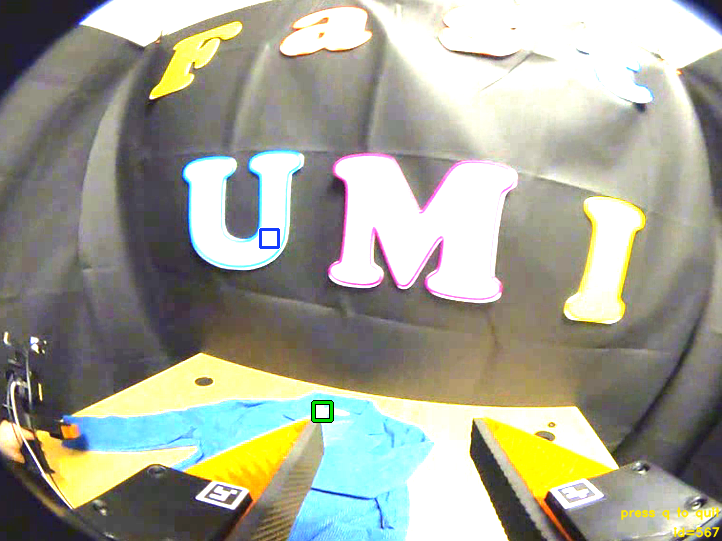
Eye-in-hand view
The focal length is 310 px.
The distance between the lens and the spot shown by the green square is 61.7 cm.
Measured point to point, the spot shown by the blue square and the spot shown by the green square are 46.3 cm apart.
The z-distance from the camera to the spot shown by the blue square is 67.6 cm.
